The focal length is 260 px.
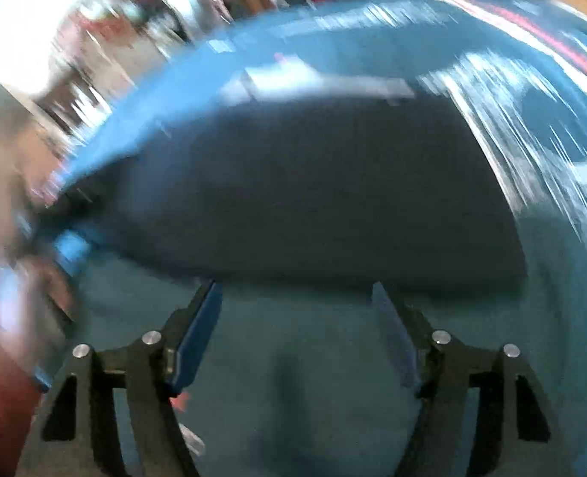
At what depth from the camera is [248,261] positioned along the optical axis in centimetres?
21.4

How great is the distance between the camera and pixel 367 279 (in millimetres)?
178

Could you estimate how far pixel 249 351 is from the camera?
18.2 centimetres

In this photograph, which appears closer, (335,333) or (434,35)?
(335,333)

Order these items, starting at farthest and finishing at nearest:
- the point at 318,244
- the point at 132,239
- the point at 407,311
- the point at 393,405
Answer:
1. the point at 132,239
2. the point at 318,244
3. the point at 393,405
4. the point at 407,311

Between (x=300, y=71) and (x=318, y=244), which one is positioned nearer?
(x=318, y=244)

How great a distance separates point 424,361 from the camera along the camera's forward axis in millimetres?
65

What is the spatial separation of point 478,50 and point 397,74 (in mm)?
197

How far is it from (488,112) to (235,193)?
1.019 ft

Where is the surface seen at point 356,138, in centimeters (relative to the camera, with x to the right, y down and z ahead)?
(5.9, -9.2, 22.7)

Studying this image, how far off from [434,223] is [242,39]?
2.827 ft

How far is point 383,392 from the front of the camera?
0.143 meters

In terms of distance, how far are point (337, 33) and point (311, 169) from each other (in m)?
0.489

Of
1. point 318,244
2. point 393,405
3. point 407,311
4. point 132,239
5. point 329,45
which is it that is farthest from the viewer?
point 329,45

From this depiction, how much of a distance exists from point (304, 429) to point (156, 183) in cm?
33.4

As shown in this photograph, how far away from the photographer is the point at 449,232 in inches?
6.54

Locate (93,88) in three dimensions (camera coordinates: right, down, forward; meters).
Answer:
(-1.334, -0.965, 1.136)

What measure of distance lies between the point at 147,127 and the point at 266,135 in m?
0.363

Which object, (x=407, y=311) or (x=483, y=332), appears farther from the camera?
(x=483, y=332)

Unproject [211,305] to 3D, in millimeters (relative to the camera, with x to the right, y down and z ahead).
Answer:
(-32, 27, 98)

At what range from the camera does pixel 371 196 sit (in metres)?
0.194

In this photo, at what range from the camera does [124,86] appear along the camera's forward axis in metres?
1.243

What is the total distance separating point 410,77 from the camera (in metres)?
0.288
